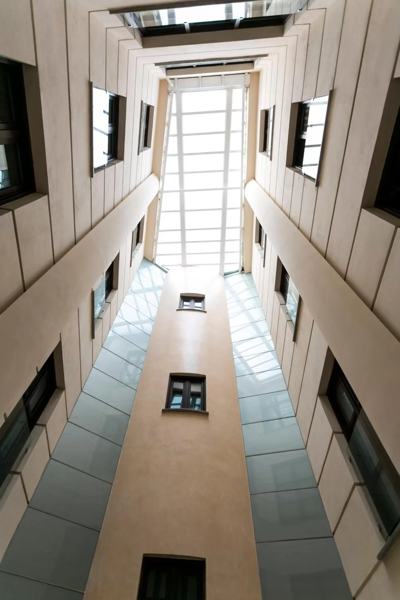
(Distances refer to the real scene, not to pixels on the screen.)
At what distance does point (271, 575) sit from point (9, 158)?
9514mm

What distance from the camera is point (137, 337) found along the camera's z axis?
1438 cm

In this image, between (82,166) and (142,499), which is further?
(142,499)

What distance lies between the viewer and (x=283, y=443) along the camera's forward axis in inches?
390

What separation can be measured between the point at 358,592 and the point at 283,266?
8556 mm

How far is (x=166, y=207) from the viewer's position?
20609 millimetres

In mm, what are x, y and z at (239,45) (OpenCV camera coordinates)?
(1152, -7475, 10523)

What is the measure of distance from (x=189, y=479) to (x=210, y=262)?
15309 millimetres

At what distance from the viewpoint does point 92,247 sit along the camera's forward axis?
796 centimetres

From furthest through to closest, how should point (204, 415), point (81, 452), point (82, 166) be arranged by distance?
point (204, 415)
point (81, 452)
point (82, 166)

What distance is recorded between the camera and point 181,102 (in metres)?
17.4

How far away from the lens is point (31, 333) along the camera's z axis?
17.1 ft

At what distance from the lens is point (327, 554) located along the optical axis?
705 cm

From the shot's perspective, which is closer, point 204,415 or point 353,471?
point 353,471

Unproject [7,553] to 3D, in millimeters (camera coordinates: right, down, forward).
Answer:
(-3343, 4386, 6219)

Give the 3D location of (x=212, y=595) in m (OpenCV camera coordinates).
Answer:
(0.27, 6.14, 7.46)

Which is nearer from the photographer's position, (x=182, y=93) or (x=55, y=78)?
(x=55, y=78)

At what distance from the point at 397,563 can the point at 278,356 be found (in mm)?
7162

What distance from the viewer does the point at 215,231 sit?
2173 centimetres

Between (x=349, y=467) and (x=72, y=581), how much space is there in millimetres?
6071

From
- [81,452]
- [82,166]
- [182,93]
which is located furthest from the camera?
[182,93]

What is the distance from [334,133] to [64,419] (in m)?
8.20

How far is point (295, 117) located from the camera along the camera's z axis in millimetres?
9750
